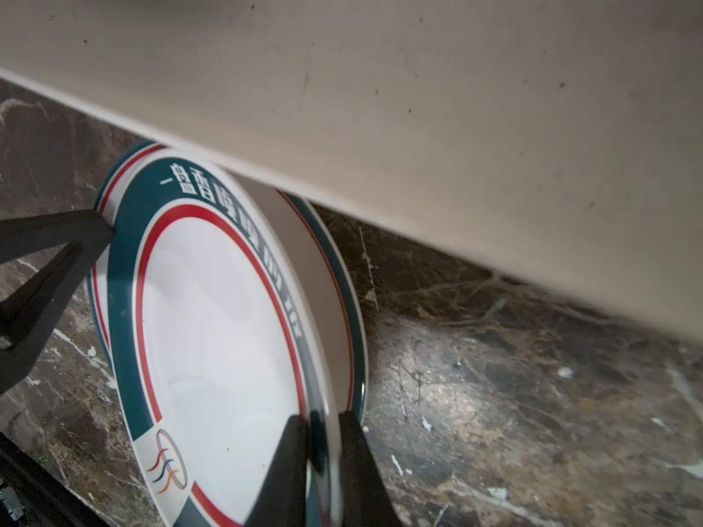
Input: Give me the depth of the point at 392,342. Round it.
Output: ~13 centimetres
Input: Estimate the camera's range to the point at 661,495. Round it.
Output: ~11 centimetres
Input: Check whether the distance from the camera to the point at 525,326 exceeds 20 centimetres. Return a boolean.
Output: false
Input: Estimate how far from the lens the point at 69,381 is. Round it.
Output: ~23 centimetres
Input: distance camera the point at 541,172
Round it.
Output: ~10 centimetres
Input: How far does the camera sit from the point at 146,289? Round it.
Output: ~16 centimetres
Input: distance camera the point at 226,55
Round it.
Output: ~12 centimetres
Input: Can you estimate how far the point at 541,172 is from the point at 661,495? Round it.
Output: ~11 centimetres
